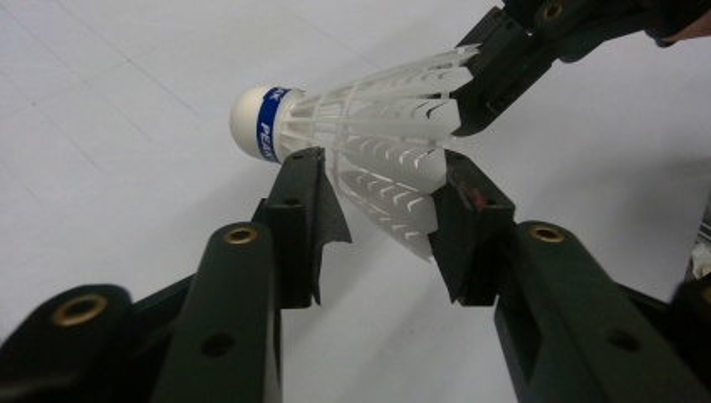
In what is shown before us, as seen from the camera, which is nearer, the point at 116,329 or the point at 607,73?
the point at 116,329

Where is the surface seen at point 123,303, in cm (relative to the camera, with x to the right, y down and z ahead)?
(-3.7, 1.6, 5.7)

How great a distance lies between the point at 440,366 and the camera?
0.523 feet

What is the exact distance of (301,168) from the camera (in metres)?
0.095

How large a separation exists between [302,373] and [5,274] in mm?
140

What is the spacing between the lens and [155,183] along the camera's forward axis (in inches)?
7.59

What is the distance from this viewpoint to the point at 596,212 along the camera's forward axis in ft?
0.706

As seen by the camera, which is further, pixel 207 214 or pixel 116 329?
pixel 207 214

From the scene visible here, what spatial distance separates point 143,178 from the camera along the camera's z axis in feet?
0.636

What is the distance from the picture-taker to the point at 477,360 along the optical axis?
0.163m

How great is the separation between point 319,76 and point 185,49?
9.6 cm

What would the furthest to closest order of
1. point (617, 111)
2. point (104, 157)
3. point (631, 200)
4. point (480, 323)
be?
point (617, 111) → point (631, 200) → point (104, 157) → point (480, 323)

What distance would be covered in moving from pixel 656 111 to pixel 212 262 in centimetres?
33.6

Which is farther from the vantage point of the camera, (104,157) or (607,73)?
(607,73)

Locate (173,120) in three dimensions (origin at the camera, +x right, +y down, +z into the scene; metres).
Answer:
(-0.111, -0.050, 0.217)

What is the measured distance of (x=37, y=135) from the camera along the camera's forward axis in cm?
20.1

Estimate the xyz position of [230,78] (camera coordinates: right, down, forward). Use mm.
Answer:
(-85, -84, 241)

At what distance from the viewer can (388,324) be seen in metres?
0.167

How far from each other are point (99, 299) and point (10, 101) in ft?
0.774

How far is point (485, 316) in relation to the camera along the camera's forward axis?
174mm

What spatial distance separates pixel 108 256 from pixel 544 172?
0.246 metres

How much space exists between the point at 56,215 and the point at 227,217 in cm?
8.2

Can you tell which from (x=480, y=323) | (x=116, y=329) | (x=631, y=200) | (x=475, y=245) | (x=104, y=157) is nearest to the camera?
(x=116, y=329)
